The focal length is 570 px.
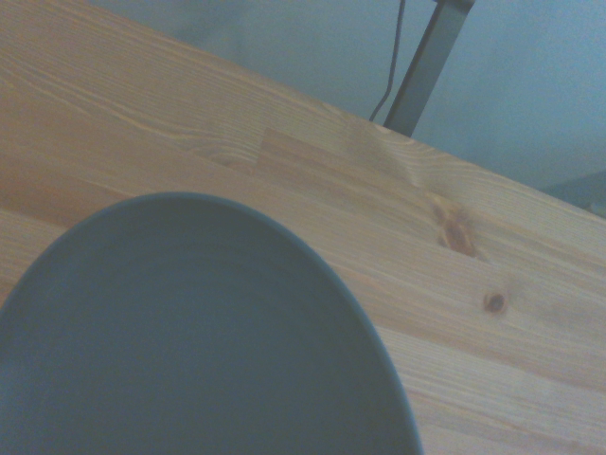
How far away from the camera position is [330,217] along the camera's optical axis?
440 millimetres

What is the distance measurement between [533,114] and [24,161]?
720mm

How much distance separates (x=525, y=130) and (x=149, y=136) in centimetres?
66.6

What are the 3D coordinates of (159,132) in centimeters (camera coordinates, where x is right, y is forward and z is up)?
(-10.0, 40.9, 7.3)

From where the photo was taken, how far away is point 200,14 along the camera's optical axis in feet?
2.625

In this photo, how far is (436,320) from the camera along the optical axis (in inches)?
17.64

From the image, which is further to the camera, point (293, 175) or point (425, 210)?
point (425, 210)

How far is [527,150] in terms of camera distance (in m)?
0.932

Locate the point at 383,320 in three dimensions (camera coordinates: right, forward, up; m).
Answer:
(0.063, 0.431, -0.065)

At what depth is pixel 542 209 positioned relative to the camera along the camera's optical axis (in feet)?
1.696

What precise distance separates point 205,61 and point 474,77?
0.491m

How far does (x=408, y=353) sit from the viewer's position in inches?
16.96

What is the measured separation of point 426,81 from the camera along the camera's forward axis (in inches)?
20.85

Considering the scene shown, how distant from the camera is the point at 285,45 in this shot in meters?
0.823

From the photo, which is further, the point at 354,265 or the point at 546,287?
the point at 546,287

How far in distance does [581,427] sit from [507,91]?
50.6 centimetres

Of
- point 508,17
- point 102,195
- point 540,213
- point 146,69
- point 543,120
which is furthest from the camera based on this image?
point 543,120

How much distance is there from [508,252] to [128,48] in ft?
1.134

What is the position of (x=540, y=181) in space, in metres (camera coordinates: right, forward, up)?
(0.417, 1.004, 0.093)

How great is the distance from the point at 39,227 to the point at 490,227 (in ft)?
1.149

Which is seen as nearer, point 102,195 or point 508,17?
point 102,195

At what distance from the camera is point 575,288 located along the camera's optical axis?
507 mm

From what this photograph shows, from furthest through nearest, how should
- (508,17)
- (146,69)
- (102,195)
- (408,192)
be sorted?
(508,17) > (408,192) > (146,69) > (102,195)
